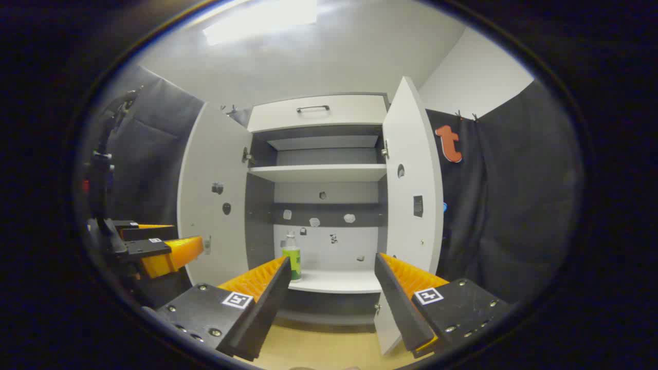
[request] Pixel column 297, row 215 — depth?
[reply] Approximately 30.3 inches.
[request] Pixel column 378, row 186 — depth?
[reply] Approximately 28.8 inches.
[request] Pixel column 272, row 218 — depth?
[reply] Approximately 29.6 inches.
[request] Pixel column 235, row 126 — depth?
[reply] Approximately 16.4 inches.
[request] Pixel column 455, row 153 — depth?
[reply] Approximately 32.2 inches.
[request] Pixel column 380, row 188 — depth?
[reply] Approximately 26.9 inches.
